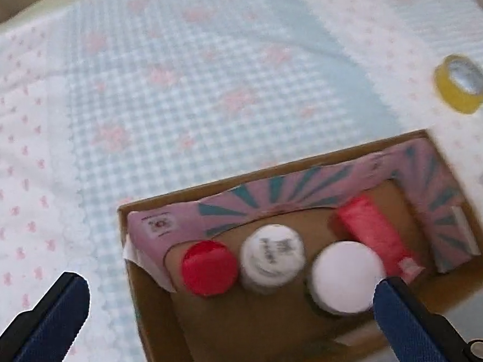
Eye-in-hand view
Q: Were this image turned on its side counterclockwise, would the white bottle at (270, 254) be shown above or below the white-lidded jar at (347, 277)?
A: below
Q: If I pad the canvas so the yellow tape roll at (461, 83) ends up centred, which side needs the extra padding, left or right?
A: right
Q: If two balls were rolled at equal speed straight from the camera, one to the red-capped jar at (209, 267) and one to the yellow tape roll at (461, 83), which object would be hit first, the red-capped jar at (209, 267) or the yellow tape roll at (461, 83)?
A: the red-capped jar
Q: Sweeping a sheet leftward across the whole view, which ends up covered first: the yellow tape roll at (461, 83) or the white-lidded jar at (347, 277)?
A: the yellow tape roll
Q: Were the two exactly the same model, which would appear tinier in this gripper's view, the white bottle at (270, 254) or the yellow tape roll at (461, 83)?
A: the yellow tape roll
